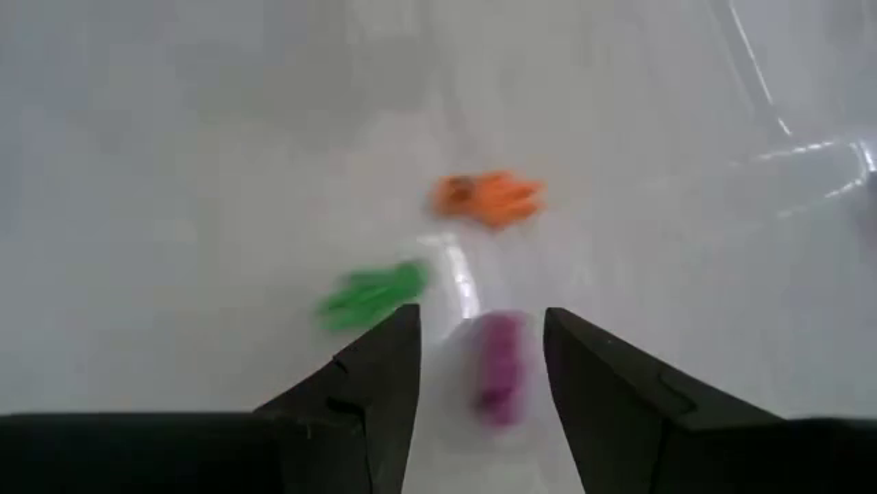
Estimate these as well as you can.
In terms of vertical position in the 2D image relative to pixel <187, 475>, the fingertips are further up.
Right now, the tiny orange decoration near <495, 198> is 5 centimetres from the gripper tips.
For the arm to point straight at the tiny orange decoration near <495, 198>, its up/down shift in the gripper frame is 2 centimetres up.
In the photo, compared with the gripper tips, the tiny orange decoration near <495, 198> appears higher.
